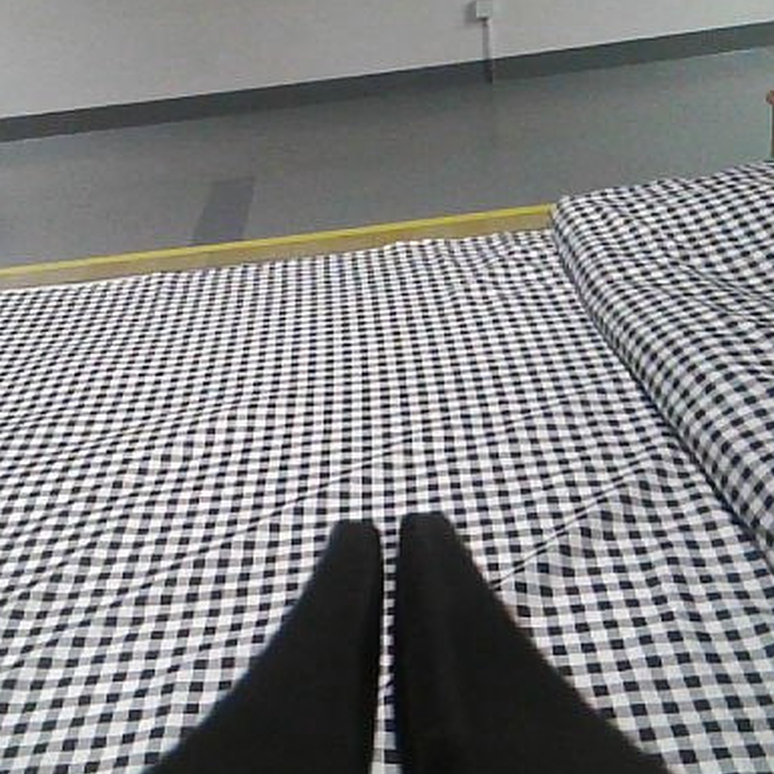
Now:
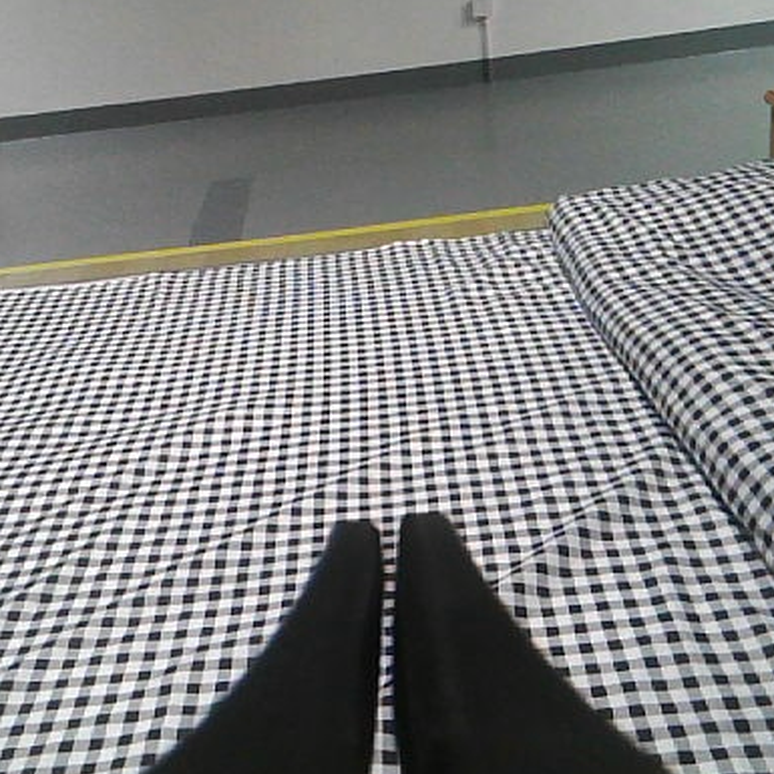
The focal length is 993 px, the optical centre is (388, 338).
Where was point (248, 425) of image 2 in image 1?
[251, 424]
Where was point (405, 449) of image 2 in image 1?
[407, 448]
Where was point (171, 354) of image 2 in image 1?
[174, 354]
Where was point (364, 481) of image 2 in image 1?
[367, 480]
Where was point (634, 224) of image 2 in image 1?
[636, 224]
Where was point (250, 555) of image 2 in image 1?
[252, 555]
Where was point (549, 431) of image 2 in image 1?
[551, 430]
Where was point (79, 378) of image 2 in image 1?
[82, 379]
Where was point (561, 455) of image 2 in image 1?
[563, 454]
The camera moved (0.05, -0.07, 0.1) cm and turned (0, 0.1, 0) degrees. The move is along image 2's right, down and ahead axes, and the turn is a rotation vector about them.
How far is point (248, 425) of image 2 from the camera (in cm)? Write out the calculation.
Same point in image 1: (251, 424)
Lens distortion: small
Corrected for the turn = (251, 424) rotated by (0, -0.1, 0) degrees = (249, 424)
Disparity in x = 249 - 248 = 1 px, too small to triangulate
Depth by eye ≈ 106.6 cm
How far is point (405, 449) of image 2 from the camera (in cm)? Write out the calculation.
Same point in image 1: (407, 448)
Lens distortion: small
Corrected for the turn = (407, 448) rotated by (0, -0.1, 0) degrees = (405, 448)
Disparity in y = 448 - 449 = -1 px, too small to triangulate
Depth by eye ≈ 98.5 cm
